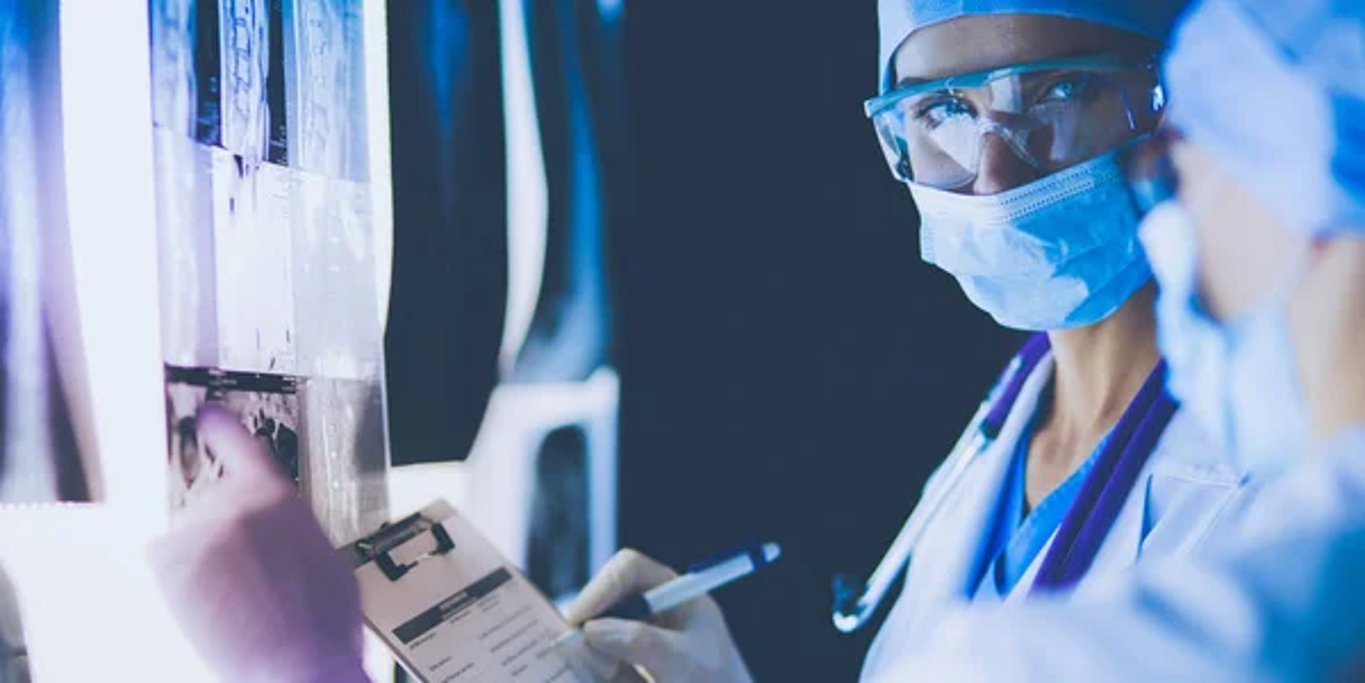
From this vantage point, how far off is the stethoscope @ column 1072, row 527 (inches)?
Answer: ~43.9 inches
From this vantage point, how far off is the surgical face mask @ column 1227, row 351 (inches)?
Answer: ~32.3 inches
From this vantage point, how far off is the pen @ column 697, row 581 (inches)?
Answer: ~45.5 inches
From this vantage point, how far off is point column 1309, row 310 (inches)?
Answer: ~30.2 inches
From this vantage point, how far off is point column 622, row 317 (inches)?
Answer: ~53.7 inches
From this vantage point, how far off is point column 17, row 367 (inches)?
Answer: ~31.2 inches
